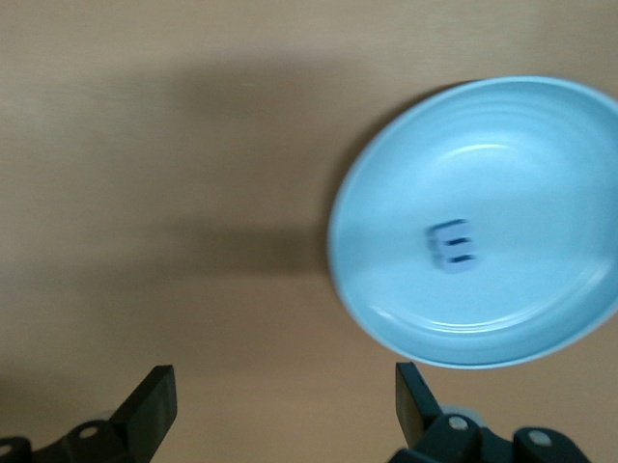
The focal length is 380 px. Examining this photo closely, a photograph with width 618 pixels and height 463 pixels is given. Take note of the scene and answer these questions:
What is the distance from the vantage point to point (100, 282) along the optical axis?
0.954 feet

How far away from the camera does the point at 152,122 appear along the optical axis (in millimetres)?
241

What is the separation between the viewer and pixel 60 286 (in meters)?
0.295

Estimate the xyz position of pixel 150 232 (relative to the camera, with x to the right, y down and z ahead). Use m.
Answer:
(-0.117, 0.000, 0.271)

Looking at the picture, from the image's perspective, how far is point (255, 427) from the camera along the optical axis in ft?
1.126

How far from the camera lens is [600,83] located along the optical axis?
216 millimetres

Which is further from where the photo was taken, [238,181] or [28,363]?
[28,363]

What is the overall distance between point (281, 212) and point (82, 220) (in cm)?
14.7

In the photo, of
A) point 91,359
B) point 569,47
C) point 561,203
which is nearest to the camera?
point 569,47

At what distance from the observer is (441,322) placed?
27.4 cm

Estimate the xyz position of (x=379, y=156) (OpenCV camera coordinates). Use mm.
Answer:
(40, -45, 221)

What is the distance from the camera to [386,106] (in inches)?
8.96

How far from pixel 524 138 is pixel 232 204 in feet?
0.626

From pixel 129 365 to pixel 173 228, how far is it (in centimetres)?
14.3

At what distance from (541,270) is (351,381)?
0.170 metres

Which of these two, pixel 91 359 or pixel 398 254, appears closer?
pixel 398 254

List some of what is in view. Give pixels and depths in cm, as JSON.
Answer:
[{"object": "blue plate", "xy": [541, 328], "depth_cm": 26.3}]

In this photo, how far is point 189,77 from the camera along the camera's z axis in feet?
0.749
